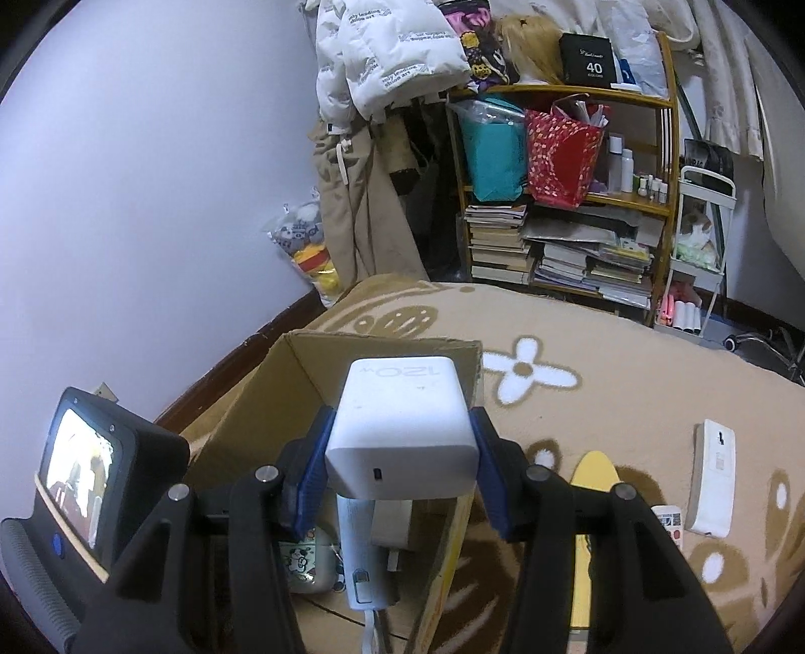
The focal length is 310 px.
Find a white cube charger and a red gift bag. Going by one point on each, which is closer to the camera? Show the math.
White cube charger: pixel (401, 436), depth ≈ 9.7 cm
Red gift bag: pixel (563, 146), depth ≈ 58.0 cm
Depths: 9.7 < 58.0
Closer to the camera: white cube charger
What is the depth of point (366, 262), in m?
1.051
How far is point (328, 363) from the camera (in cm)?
22.2
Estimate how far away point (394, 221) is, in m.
0.963
